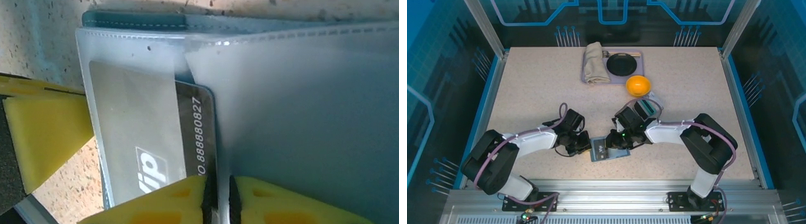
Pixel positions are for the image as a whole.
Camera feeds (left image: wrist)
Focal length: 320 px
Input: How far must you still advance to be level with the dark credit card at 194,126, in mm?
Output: 6 mm
